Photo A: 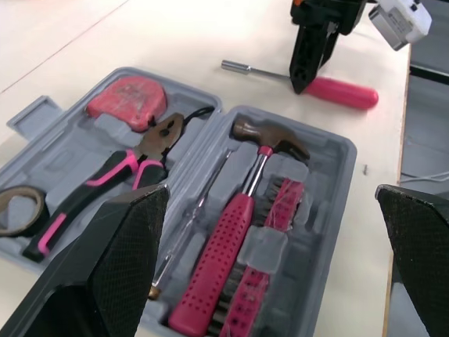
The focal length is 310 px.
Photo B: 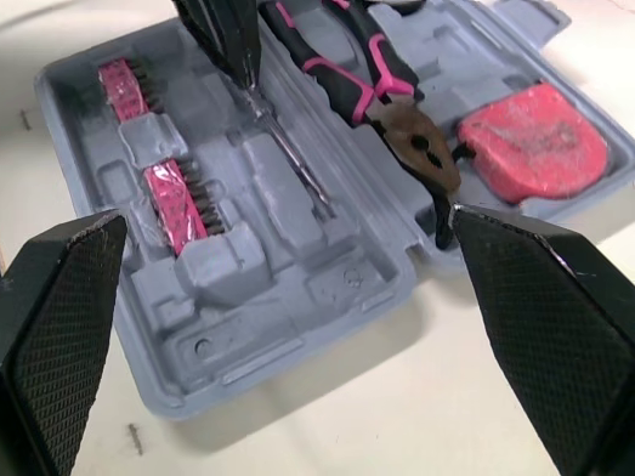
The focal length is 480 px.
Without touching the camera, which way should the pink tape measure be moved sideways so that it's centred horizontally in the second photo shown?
left
